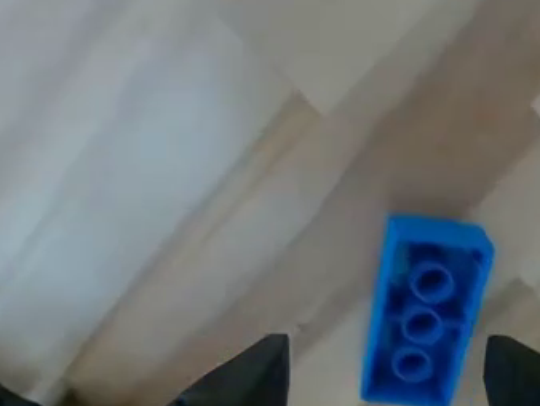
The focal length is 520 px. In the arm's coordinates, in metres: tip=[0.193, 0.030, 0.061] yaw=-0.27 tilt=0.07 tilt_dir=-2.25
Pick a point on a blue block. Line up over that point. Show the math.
Blue block: pixel (438, 250)
Spot straight below the gripper: (386, 256)
Error right in the picture ~ 0.017 m
Error up in the picture ~ 0.002 m
Picture right, in the arm's axes = (cos(yaw), sin(yaw)) = (cos(-0.27), sin(-0.27)) = (0.964, -0.267)
Picture up, in the arm's axes = (-sin(yaw), cos(yaw)) = (0.267, 0.964)
Move = error right * picture right + error up * picture up = 0.017 * (0.964, -0.267) + 0.002 * (0.267, 0.964) = (0.017, -0.003) m
Goal = tip + move = (0.193, 0.030) + (0.017, -0.003) = (0.210, 0.027) m
Length of the move = sqrt(0.017**2 + (-0.003)**2) = 0.017 m
Lined up already (within 0.02 m)? 0.017 < 0.02, so yes
